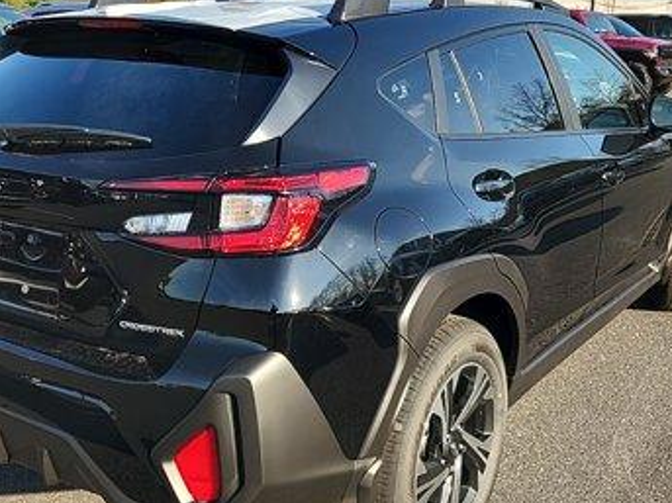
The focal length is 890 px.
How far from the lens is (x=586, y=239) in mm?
3389

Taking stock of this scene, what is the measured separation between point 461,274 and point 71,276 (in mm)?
1058

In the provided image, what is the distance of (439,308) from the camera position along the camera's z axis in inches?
96.9

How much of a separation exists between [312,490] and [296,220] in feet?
2.25

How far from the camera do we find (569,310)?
338 centimetres

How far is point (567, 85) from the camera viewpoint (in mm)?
3471

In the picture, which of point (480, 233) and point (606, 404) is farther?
point (606, 404)

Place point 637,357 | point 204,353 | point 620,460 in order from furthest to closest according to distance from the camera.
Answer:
point 637,357
point 620,460
point 204,353

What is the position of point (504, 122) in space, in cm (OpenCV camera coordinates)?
(57, -44, 299)

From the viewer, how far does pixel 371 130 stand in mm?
2402

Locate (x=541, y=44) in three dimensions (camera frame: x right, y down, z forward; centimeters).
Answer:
(80, -81, 339)

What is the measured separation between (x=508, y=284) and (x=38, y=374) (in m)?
1.40

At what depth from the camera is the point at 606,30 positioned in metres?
18.9

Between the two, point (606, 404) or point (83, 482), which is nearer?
point (83, 482)

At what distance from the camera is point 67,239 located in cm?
230

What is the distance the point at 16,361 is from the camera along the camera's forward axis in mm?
2375

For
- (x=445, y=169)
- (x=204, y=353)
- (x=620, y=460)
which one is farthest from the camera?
(x=620, y=460)

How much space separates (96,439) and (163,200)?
2.04 ft

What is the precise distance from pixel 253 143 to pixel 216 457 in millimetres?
759

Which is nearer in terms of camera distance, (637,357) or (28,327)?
(28,327)

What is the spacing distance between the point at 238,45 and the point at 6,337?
100cm

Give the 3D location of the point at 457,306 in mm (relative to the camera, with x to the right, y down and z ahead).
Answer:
(352, 157, 2565)

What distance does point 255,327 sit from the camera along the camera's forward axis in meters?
2.13
